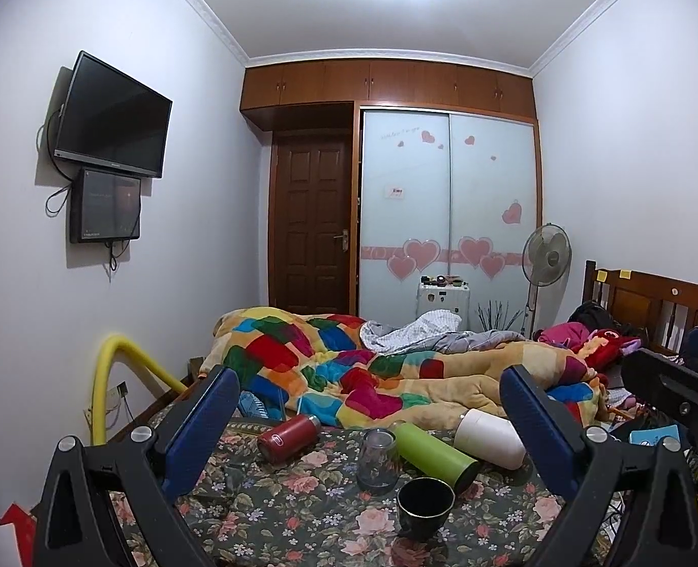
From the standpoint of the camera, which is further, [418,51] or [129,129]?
[418,51]

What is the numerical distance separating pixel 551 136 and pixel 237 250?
2.769 m

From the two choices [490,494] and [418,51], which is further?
[418,51]

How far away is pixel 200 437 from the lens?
3.34 inches

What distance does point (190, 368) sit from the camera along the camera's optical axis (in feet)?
5.917

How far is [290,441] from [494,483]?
361 millimetres

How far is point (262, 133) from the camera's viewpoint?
2870 millimetres

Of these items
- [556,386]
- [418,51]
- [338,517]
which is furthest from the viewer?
[418,51]

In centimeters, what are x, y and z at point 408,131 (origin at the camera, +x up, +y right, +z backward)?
(118.9, 45.7, -221.8)

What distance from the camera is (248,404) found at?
0.803m

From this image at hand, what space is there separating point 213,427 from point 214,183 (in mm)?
2337

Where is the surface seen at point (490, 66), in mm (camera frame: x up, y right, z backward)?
(1844, 1171, -1978)

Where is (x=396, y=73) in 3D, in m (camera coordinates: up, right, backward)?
(1.705, 0.358, -2.112)

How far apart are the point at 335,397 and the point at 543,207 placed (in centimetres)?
225.9

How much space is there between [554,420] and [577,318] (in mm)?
1738

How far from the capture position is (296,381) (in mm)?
901

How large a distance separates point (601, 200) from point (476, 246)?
1.081 meters

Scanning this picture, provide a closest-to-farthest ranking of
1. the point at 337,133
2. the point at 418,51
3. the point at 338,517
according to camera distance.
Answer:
the point at 338,517 < the point at 418,51 < the point at 337,133

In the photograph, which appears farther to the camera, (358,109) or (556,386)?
(358,109)

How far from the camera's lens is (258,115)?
96.15 inches

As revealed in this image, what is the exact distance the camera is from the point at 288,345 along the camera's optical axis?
1.053 meters

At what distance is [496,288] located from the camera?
230.1cm

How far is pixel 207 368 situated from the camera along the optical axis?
98.0 centimetres
